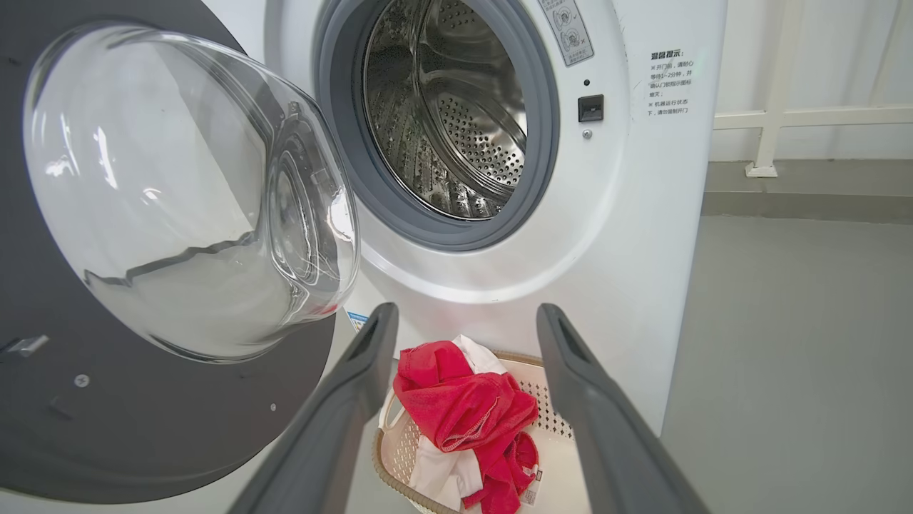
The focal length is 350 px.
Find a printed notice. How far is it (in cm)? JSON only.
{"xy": [670, 65], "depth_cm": 25.3}
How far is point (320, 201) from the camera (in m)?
0.349
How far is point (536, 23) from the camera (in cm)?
29.7
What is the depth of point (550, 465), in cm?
48.6
